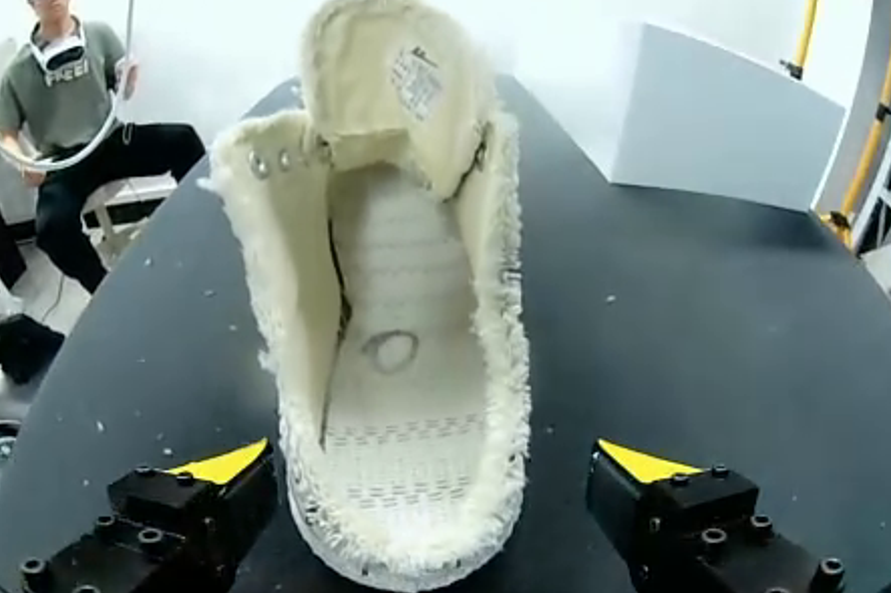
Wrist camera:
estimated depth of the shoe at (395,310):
19.2cm.
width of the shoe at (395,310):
7.8cm.
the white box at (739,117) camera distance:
28.0cm.
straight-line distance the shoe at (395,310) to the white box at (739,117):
34.3cm.
